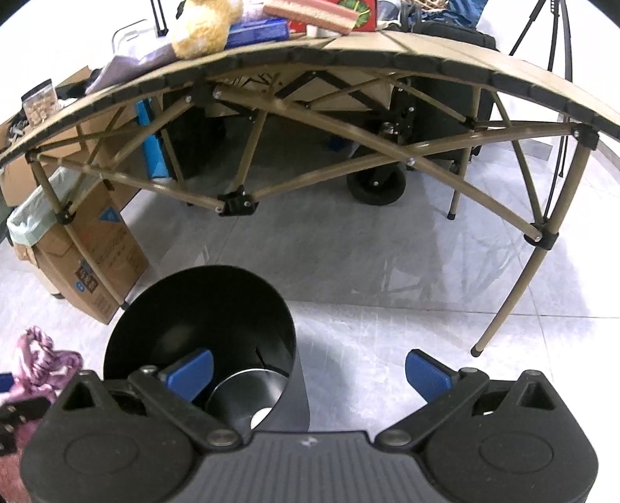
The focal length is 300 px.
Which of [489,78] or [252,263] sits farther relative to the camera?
[252,263]

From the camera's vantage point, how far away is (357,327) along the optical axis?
1.860 ft

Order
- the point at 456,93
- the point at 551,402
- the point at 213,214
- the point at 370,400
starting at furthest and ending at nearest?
the point at 213,214, the point at 456,93, the point at 370,400, the point at 551,402

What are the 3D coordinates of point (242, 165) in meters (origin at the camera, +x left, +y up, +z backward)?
(0.093, 0.120, -0.388)

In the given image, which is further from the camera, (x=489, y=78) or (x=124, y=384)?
(x=489, y=78)

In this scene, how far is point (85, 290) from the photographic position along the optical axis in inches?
20.97

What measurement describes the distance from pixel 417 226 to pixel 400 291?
0.231m

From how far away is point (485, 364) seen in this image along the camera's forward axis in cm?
47.5

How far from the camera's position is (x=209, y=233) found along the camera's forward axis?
2.677 ft

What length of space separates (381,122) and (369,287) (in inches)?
21.91

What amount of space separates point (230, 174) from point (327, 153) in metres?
0.371

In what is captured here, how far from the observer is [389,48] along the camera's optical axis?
155mm

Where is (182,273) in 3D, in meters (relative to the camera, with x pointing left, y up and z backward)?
(0.153, -0.024, -0.331)

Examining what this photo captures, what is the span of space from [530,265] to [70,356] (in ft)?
1.838

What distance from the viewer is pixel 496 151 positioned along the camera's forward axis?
1.104 m

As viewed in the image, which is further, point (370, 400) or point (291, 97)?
point (291, 97)

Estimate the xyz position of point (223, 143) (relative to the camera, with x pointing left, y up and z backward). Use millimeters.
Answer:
(390, 501, -1250)

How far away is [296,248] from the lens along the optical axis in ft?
2.425

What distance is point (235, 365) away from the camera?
1.610 ft

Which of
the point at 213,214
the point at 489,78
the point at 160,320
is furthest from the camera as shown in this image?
the point at 213,214

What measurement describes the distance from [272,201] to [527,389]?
86.7 centimetres

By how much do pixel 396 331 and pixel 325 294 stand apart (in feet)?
0.568

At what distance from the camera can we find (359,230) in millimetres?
768
